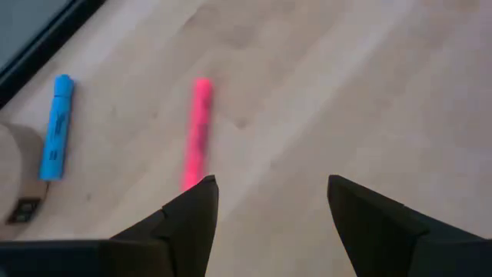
If the pink marker at pixel (195, 135) is dragged toward the blue marker at pixel (56, 126), which side of the pink marker at pixel (195, 135) leads, left or right? left
If the image were flipped vertically, which would be further left, the pink marker at pixel (195, 135) or the blue marker at pixel (56, 126)? the blue marker
